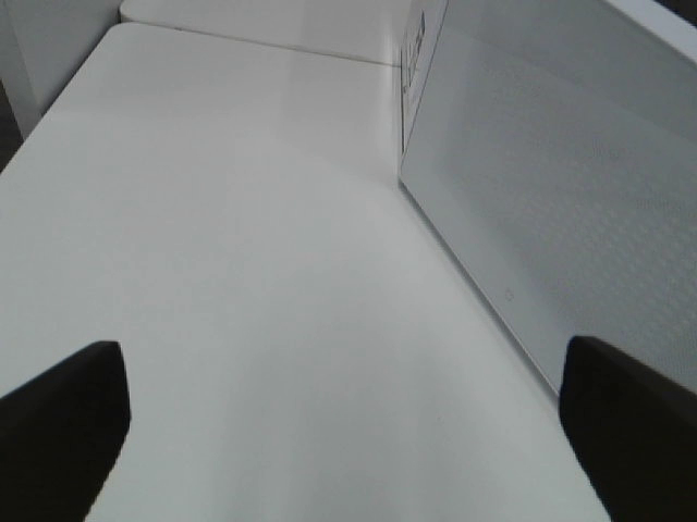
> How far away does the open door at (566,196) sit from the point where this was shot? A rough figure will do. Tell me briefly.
It's roughly 345 mm from the lens.
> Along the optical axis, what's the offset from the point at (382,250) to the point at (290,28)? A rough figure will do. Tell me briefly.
Depth difference is 258 mm.
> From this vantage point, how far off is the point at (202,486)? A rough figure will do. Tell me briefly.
311 mm or so.
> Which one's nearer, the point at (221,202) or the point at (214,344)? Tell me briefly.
The point at (214,344) is nearer the lens.
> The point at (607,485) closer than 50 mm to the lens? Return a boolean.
false
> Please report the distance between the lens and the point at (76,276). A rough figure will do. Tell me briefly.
Somewhere near 399 mm.
